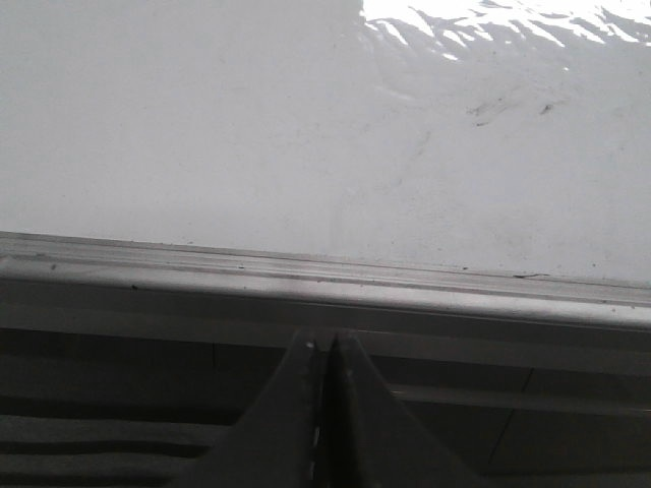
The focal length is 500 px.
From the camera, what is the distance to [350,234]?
8.30 inches

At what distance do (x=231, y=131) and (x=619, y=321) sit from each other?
17.6cm

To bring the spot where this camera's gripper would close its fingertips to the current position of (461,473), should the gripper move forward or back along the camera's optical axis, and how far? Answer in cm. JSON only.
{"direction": "back", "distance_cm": 5.2}

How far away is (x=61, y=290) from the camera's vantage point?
194 mm

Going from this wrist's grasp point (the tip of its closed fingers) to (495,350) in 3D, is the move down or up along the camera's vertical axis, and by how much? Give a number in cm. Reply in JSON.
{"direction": "down", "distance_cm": 2.0}

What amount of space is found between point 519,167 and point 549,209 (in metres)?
0.022

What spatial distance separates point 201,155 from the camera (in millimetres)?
210

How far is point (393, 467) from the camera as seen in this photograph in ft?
0.214

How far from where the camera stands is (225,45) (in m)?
0.214

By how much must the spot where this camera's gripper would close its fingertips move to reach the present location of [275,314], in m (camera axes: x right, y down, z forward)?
(-0.020, 0.003, 0.083)

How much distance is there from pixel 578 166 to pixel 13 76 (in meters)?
0.241

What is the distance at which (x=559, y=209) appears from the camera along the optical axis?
8.54 inches

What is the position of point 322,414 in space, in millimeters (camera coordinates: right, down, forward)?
(-1, 40, 107)

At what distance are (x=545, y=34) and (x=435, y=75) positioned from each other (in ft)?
0.174

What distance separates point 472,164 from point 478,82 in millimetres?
36

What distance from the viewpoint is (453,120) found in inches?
8.58

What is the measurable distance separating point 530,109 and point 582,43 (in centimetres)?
3.9

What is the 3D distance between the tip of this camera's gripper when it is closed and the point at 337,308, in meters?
0.084

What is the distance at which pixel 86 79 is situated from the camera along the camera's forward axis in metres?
0.210

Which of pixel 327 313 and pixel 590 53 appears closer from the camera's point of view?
pixel 327 313

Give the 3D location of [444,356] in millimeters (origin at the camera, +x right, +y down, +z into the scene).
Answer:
(50, 56, 214)

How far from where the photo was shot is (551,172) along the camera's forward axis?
21.8cm

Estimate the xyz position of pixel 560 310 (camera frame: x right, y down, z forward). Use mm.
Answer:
(94, 35, 201)
